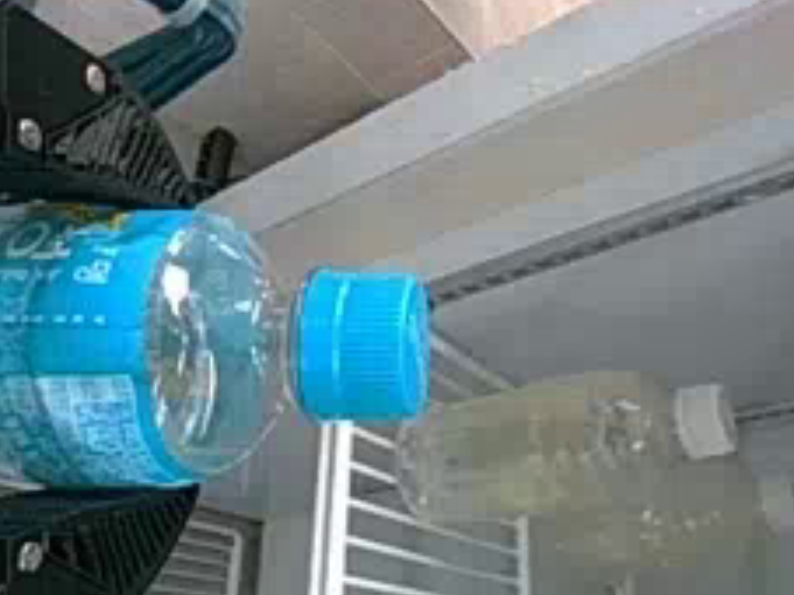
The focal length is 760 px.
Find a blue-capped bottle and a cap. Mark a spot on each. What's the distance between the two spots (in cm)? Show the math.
Blue-capped bottle: pixel (57, 344), depth ≈ 14.0 cm
Cap: pixel (365, 309), depth ≈ 16.2 cm
Gap in the image plane ≈ 5.5 cm
Depth gap = 16.2 - 14.0 = 2.2 cm
Total distance = √(gap in the image plane² + depth gap²) = √(5.5² + 2.2²) = 5.9 cm
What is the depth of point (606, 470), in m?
0.319
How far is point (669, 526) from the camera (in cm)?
41.8
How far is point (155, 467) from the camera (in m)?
0.149
